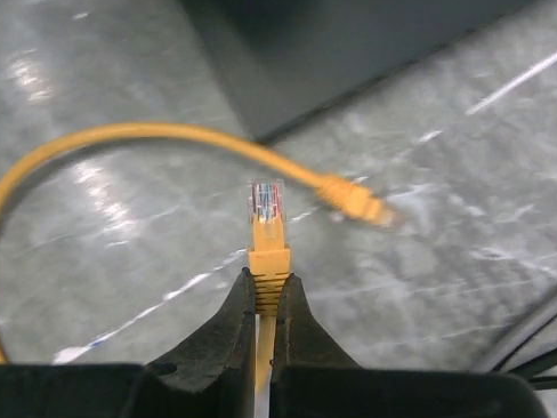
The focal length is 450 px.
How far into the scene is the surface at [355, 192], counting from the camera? around 19.7 cm
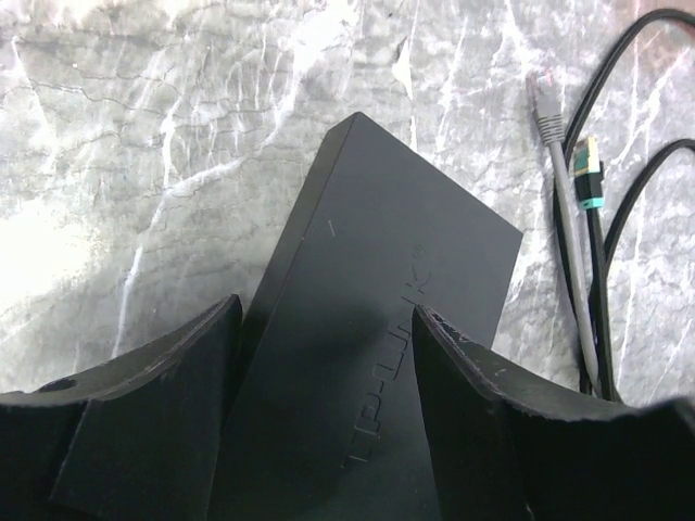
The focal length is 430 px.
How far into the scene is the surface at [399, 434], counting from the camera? around 15.8 cm
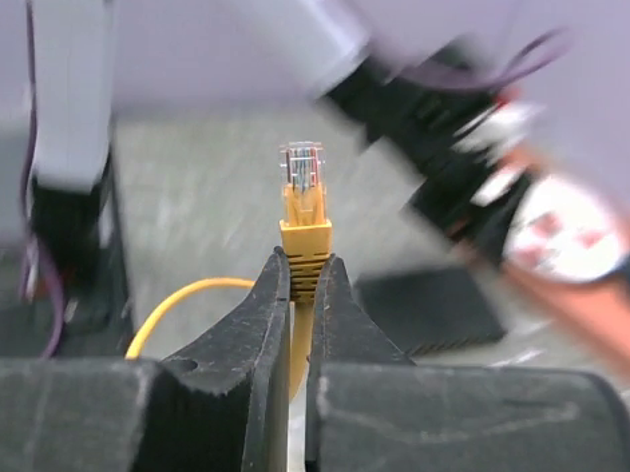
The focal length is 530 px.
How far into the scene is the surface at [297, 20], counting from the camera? around 38.6 cm
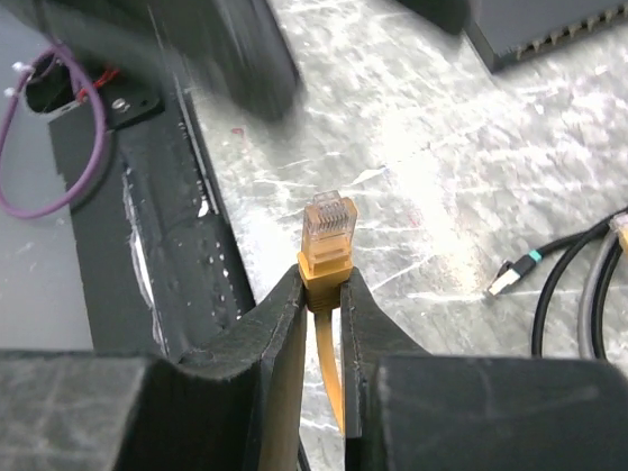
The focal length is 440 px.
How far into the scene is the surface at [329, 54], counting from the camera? around 38.7 cm
